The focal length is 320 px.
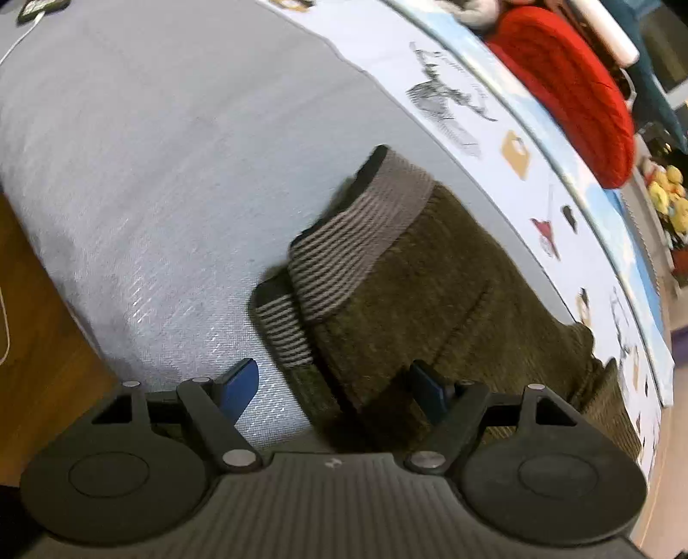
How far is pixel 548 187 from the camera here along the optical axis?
17.05 inches

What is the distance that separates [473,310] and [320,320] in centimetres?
11.4

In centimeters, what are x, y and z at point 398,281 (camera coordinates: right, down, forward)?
(3.4, -0.4, 17.1)

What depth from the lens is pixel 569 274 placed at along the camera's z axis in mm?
379

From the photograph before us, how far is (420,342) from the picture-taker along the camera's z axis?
0.578 ft

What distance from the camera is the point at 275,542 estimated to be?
0.038 meters

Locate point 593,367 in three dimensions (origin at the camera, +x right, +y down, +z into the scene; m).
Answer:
(0.304, 0.094, 0.278)

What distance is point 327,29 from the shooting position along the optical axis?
29.4 cm

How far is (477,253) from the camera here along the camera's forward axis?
0.203 metres

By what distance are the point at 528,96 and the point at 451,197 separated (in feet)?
2.269

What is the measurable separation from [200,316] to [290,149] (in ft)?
0.445

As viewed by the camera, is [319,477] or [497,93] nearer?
[319,477]

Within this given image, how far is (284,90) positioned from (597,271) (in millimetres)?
610

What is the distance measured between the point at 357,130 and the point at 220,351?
21.1 centimetres

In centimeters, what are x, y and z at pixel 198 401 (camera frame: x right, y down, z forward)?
(-4.0, 3.3, 8.3)

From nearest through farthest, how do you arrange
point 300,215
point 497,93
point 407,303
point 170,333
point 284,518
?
point 284,518 < point 170,333 < point 407,303 < point 300,215 < point 497,93

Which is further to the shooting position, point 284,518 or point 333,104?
point 333,104

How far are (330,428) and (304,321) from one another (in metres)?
0.064

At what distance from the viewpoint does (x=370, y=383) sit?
15.4 cm

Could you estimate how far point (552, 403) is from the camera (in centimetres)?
7.6

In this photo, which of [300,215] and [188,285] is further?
[300,215]

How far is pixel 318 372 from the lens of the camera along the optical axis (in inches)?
6.25

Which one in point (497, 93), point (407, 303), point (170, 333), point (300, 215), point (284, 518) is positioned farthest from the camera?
point (497, 93)
